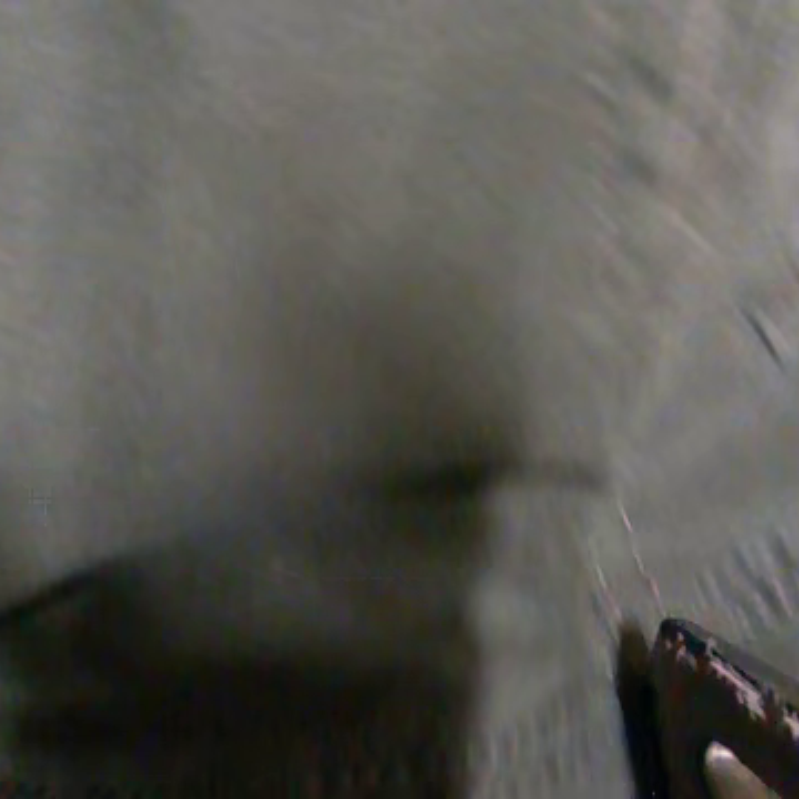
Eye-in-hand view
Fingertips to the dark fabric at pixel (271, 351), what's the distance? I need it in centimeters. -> 5.0
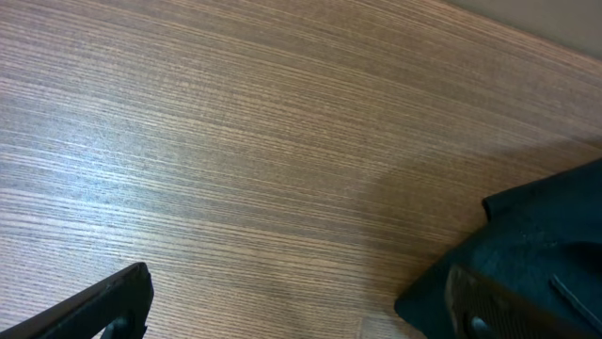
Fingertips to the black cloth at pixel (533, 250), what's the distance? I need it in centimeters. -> 19.8
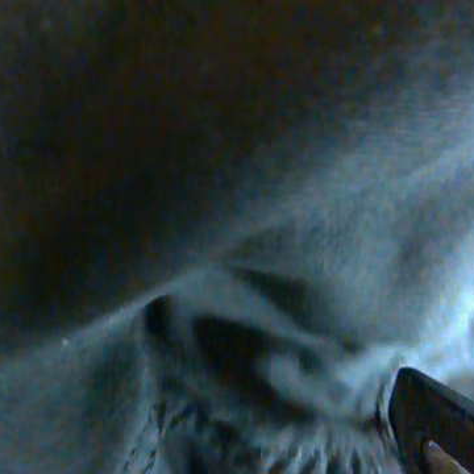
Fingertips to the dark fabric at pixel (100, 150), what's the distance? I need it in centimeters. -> 5.5
